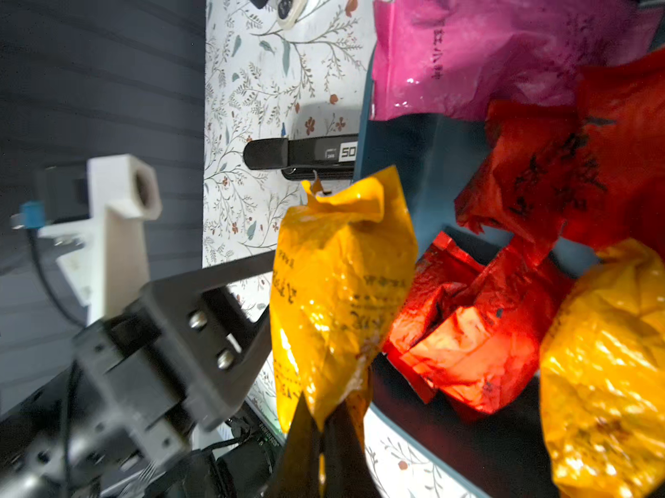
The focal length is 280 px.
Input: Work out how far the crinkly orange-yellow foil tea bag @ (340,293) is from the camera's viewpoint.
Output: About 72 mm.
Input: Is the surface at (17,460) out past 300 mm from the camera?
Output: No.
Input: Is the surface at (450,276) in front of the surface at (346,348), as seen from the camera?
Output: No.
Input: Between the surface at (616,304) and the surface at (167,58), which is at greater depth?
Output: The surface at (167,58).
